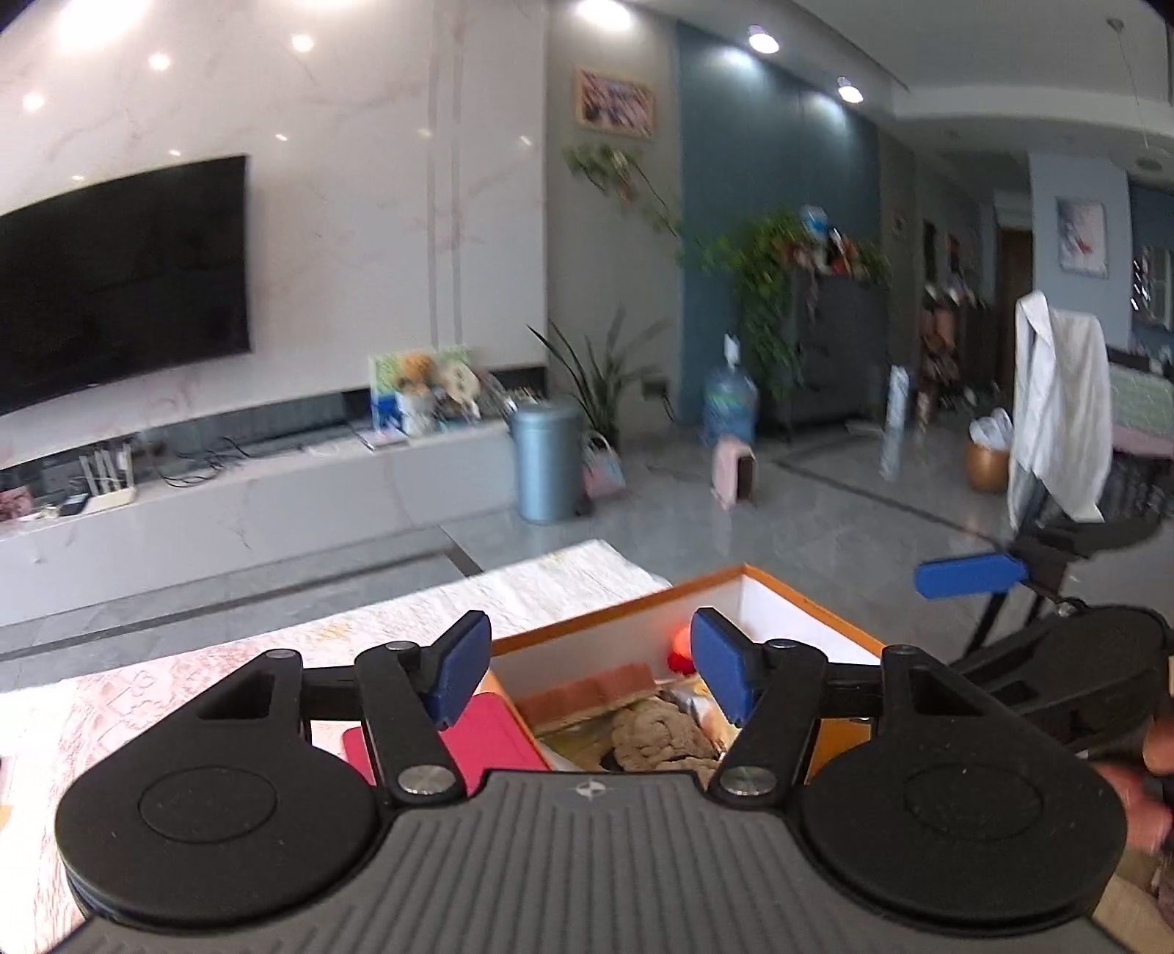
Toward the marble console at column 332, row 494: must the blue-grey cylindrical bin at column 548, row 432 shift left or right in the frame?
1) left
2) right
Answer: 1) left
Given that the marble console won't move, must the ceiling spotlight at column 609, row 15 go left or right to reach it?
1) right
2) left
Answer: 2) left
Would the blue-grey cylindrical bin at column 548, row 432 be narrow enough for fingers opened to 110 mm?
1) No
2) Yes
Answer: 1) No
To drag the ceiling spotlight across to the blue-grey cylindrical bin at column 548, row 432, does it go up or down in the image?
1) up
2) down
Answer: 2) down
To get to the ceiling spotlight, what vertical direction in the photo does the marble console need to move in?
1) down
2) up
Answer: 2) up
